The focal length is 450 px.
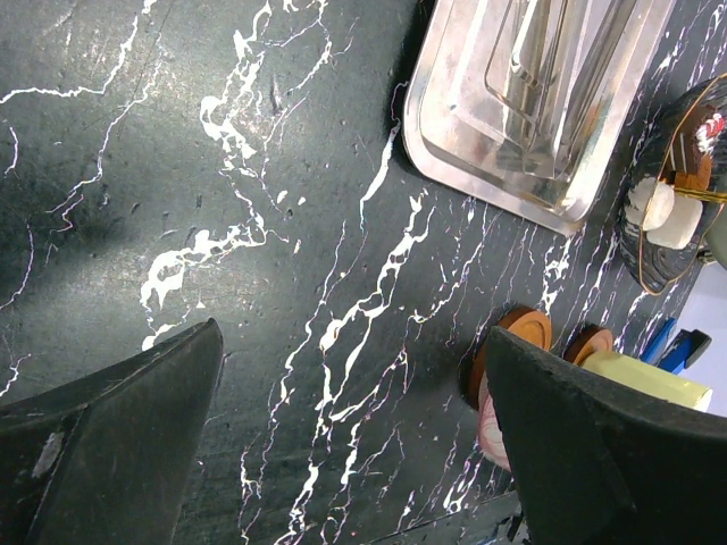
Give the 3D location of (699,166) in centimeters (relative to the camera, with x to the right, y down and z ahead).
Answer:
(37.2, -11.8, 47.6)

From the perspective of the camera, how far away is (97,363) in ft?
0.621

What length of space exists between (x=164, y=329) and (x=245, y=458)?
0.102 meters

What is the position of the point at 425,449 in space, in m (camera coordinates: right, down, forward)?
(0.060, 0.148, 0.379)

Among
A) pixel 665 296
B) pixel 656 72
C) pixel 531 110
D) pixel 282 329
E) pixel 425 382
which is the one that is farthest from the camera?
pixel 665 296

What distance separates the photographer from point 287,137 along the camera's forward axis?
209 millimetres

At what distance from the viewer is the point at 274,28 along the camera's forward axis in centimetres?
18.9

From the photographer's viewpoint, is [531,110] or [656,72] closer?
[531,110]

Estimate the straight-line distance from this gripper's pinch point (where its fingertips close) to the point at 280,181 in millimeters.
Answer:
98

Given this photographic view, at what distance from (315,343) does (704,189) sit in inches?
20.54

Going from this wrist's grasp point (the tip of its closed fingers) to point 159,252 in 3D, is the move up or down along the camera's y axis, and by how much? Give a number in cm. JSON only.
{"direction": "up", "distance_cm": 2.9}

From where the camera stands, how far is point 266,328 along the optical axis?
0.238m

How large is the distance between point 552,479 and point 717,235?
652 millimetres

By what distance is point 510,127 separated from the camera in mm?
306

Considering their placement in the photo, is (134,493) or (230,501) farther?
(230,501)

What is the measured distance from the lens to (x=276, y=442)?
0.270 m

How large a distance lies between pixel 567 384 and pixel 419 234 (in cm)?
20.0

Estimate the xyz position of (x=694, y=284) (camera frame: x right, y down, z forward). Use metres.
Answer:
(0.577, 0.015, 0.747)

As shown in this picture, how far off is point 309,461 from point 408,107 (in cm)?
22.7

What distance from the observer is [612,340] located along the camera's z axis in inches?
22.96

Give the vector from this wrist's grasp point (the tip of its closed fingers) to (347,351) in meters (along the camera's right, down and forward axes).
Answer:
(-0.003, 0.029, 0.132)

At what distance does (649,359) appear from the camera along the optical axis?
0.697 meters

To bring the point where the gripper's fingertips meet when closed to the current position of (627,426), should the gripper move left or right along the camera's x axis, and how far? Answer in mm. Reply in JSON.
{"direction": "right", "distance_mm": 46}

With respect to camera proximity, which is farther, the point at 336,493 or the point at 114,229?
the point at 336,493

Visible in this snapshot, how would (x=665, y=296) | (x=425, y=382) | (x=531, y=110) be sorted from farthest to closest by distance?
(x=665, y=296), (x=425, y=382), (x=531, y=110)

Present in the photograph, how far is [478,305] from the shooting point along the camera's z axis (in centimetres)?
35.6

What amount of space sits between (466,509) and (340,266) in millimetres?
363
